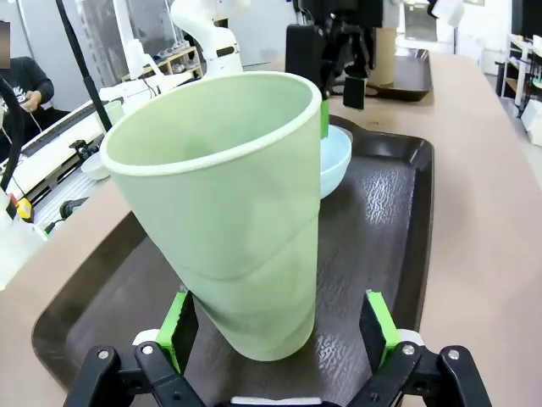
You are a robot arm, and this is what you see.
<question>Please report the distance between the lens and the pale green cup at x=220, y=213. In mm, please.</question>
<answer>Seen from the camera, the pale green cup at x=220, y=213 lies at a depth of 82 mm.</answer>
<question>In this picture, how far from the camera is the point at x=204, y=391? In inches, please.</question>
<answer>The camera is separated from the point at x=204, y=391 by 7.1 in.</answer>
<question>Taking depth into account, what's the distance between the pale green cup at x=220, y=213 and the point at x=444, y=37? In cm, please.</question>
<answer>The pale green cup at x=220, y=213 and the point at x=444, y=37 are 451.9 cm apart.</answer>
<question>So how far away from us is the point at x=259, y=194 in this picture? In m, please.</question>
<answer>Seen from the camera, the point at x=259, y=194 lies at a depth of 0.083 m.</answer>
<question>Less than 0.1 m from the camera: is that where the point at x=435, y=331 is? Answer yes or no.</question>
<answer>No.</answer>
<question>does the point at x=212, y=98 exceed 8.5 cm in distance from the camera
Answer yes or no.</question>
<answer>Yes.</answer>
